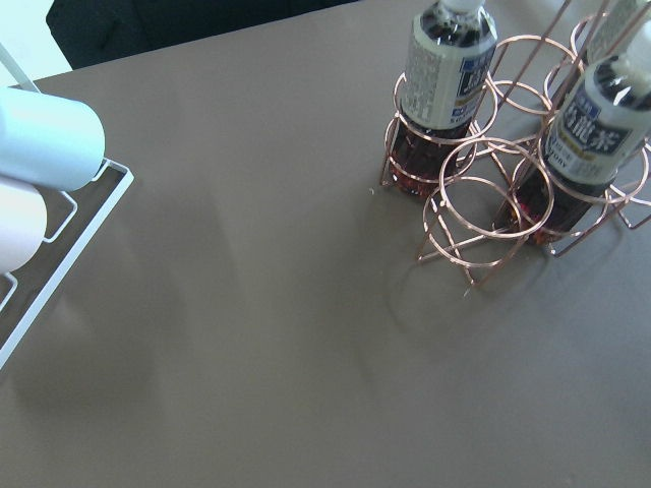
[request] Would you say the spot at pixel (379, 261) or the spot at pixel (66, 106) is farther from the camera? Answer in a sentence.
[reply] Of the two, the spot at pixel (379, 261) and the spot at pixel (66, 106), the farther is the spot at pixel (379, 261).
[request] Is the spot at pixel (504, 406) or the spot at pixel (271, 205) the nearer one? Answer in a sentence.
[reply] Looking at the spot at pixel (504, 406) and the spot at pixel (271, 205), what sits nearer the lens is the spot at pixel (504, 406).
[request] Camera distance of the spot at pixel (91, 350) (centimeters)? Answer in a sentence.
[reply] In camera coordinates, the spot at pixel (91, 350) has a depth of 42.2 centimeters.
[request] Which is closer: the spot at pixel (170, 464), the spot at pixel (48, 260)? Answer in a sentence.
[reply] In this photo, of the spot at pixel (170, 464) and the spot at pixel (48, 260), the one closer to the camera is the spot at pixel (170, 464).
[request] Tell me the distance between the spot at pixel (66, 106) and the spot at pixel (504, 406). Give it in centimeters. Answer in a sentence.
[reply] The spot at pixel (66, 106) and the spot at pixel (504, 406) are 43.3 centimeters apart.
